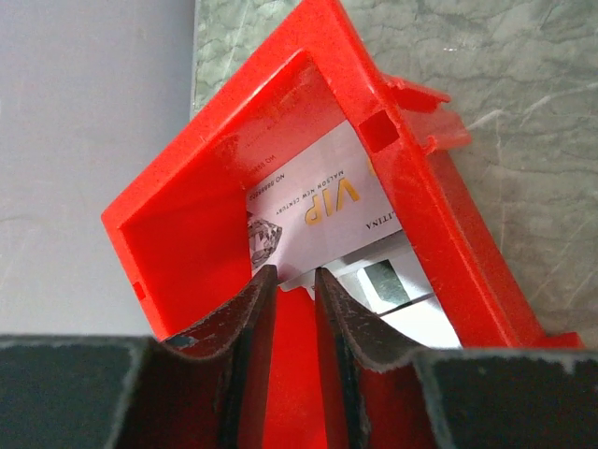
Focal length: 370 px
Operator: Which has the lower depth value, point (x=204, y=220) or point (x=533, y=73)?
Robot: Between point (x=204, y=220) and point (x=533, y=73), the one more in the foreground is point (x=533, y=73).
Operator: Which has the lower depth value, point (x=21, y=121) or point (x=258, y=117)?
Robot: Between point (x=21, y=121) and point (x=258, y=117), the one more in the foreground is point (x=258, y=117).
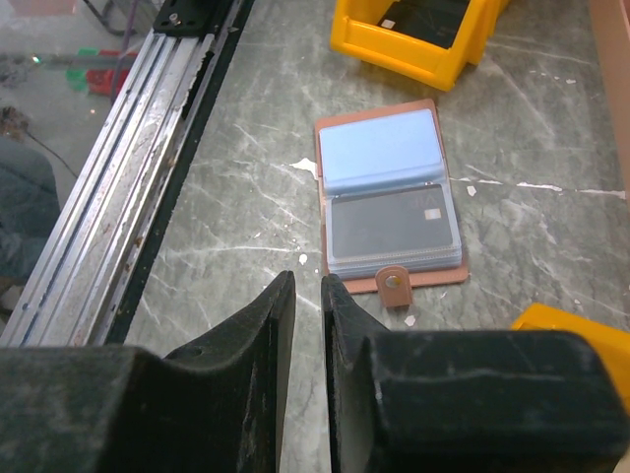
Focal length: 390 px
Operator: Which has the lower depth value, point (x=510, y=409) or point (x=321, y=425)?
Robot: Between point (x=510, y=409) and point (x=321, y=425), the one more in the foreground is point (x=510, y=409).
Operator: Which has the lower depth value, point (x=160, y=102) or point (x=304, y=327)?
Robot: Between point (x=160, y=102) and point (x=304, y=327), the one more in the foreground is point (x=304, y=327).
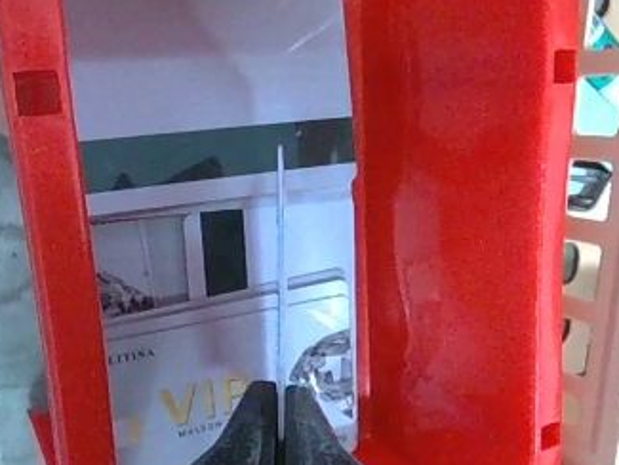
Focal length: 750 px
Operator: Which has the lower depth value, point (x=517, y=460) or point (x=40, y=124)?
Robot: Between point (x=517, y=460) and point (x=40, y=124), the one more in the foreground is point (x=40, y=124).
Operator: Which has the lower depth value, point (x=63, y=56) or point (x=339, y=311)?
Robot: Between point (x=63, y=56) and point (x=339, y=311), the one more in the foreground is point (x=63, y=56).
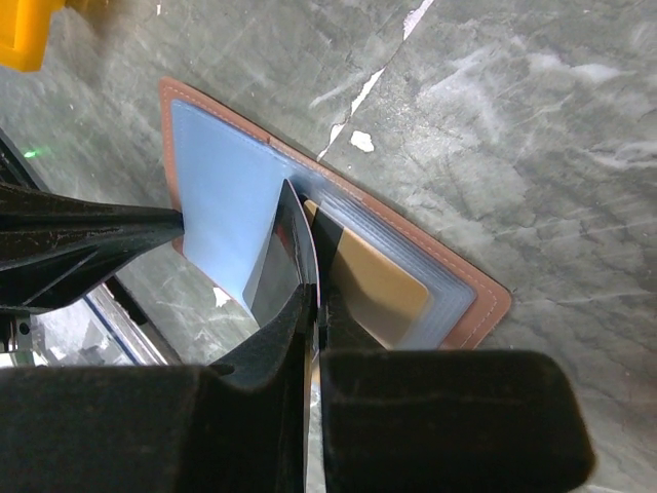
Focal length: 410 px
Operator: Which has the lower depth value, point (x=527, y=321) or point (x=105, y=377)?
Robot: Between point (x=527, y=321) and point (x=105, y=377), the one more in the foreground is point (x=105, y=377).
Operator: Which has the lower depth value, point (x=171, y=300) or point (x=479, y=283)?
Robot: Between point (x=171, y=300) and point (x=479, y=283), the one more in the foreground is point (x=479, y=283).
